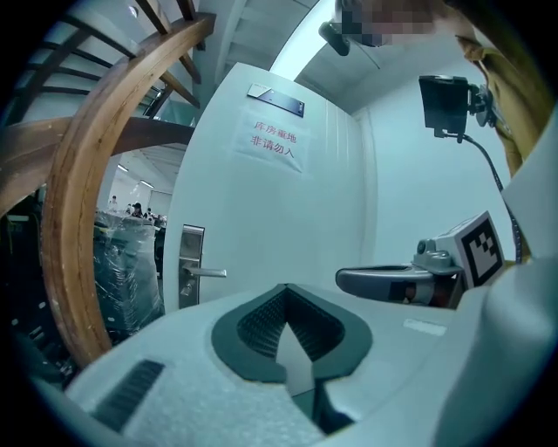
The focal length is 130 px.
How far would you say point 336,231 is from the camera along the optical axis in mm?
584

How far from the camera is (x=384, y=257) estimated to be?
55.0cm

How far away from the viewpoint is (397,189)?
530mm

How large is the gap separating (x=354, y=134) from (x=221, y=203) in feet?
2.918

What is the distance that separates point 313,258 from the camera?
20.93 inches

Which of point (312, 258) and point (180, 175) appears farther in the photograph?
point (312, 258)

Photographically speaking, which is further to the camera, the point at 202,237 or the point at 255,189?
the point at 255,189

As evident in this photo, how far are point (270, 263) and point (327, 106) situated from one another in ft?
3.017

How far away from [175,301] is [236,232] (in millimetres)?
320

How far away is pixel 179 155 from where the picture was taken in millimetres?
2135

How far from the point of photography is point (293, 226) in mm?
502

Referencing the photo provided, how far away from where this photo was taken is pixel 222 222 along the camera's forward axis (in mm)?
408

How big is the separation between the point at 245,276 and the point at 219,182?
0.333 m

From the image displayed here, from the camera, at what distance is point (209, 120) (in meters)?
0.390

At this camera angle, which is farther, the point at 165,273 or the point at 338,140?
the point at 338,140

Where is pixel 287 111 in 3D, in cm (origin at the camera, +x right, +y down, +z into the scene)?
(3.1, -53.0, 51.6)

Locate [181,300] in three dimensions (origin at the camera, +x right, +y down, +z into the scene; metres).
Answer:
(-0.326, 0.258, 0.336)

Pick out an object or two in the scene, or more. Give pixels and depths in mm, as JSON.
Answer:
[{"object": "paper notice", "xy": [275, 144], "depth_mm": 487}]
